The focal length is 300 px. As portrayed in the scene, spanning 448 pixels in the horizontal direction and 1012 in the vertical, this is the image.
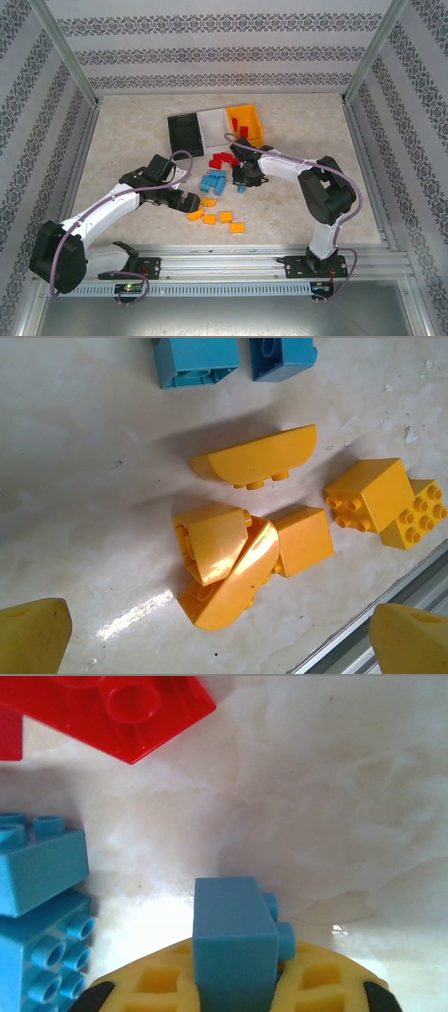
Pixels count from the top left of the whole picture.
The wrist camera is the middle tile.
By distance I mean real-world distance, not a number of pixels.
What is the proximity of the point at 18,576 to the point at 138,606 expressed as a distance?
0.060 metres

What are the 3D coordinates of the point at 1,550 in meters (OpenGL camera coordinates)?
(-0.103, -0.020, -0.136)

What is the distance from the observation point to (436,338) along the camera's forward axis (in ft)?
0.769

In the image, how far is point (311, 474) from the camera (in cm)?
20.0

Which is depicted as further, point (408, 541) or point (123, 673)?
point (408, 541)

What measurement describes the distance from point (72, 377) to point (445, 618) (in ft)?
0.558

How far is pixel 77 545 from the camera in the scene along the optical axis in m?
0.149

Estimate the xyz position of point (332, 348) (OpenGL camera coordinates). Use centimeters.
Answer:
(7.1, 10.3, -19.8)

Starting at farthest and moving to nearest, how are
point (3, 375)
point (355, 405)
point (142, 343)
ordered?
point (355, 405) > point (142, 343) > point (3, 375)

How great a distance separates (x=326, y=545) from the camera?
192 mm

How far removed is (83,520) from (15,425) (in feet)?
0.171

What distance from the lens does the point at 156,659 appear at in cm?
17.1

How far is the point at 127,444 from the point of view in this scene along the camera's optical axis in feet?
0.505

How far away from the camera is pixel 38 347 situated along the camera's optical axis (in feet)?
0.441

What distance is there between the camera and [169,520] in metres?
0.166

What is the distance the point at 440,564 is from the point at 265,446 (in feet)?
0.738

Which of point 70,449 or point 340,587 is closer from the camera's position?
point 70,449

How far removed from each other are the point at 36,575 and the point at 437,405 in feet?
0.988

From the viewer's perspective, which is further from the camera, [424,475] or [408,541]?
[424,475]

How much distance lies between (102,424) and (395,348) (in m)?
0.212

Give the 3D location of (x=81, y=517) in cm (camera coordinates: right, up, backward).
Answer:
(-7.1, -0.6, -14.9)

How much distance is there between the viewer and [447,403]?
9.72 inches

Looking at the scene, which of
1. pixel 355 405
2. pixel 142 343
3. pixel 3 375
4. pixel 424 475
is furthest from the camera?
pixel 424 475
